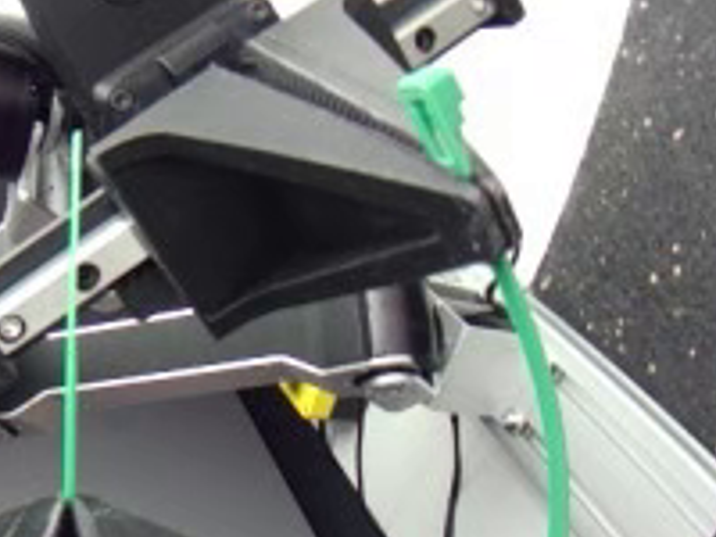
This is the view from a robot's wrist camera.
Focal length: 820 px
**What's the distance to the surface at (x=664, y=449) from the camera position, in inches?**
15.7 in.

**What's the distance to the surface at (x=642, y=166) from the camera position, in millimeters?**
469 mm.

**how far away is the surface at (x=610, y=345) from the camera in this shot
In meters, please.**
0.474 m.

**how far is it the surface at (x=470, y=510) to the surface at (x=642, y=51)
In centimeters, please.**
32.6 cm.

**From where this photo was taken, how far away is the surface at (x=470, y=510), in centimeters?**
56.7 cm.

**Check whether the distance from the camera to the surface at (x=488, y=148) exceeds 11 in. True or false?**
True.

